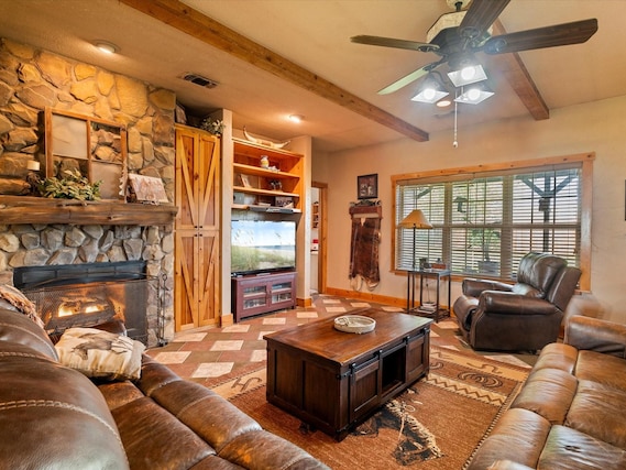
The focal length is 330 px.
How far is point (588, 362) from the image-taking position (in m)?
1.90

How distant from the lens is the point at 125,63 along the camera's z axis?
2.96m

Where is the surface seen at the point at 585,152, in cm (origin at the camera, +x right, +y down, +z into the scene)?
(315, -95, 366)

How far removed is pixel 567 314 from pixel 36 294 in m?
5.38

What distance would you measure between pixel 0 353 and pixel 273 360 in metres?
1.68

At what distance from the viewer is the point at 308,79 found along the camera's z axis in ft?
10.2

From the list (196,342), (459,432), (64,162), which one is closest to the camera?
(459,432)

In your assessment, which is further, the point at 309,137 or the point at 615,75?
the point at 309,137

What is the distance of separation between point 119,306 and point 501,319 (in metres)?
3.68

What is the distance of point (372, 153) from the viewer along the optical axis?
5608 mm

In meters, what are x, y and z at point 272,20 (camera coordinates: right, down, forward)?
(-0.29, -1.54, 2.38)

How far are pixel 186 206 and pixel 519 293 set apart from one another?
3.77 meters

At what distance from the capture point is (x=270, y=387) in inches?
89.3

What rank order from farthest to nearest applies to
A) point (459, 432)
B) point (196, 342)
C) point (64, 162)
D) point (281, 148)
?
point (281, 148), point (196, 342), point (64, 162), point (459, 432)

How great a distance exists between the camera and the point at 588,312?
3.64 metres

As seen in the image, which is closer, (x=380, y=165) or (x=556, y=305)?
(x=556, y=305)

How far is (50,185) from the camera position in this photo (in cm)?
270

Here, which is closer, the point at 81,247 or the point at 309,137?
the point at 81,247

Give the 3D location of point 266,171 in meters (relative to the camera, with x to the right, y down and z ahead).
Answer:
(-0.65, -0.91, 4.72)

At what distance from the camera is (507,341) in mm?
3132

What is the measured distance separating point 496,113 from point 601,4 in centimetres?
205

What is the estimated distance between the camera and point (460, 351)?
3.22 meters

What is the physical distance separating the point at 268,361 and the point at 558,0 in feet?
9.93
